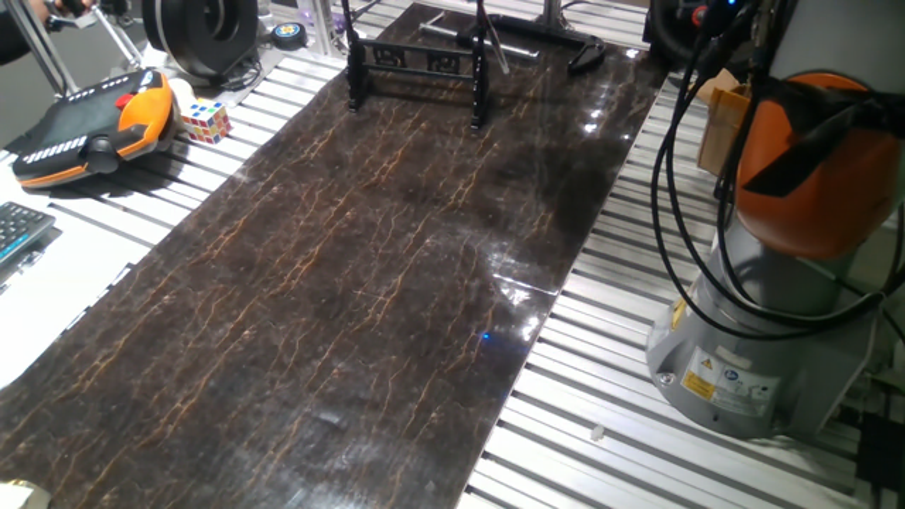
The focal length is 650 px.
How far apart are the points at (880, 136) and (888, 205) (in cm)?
5.6
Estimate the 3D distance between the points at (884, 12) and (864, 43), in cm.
2.1
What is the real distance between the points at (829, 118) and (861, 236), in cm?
9.5
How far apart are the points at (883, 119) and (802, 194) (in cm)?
7.1
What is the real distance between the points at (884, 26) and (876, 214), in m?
0.133
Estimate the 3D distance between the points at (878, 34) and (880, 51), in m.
0.011
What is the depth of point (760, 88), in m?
0.516
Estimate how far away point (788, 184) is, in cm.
49.1
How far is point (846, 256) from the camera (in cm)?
49.8
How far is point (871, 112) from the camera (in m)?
0.447
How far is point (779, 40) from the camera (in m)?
0.496
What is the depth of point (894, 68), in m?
0.434
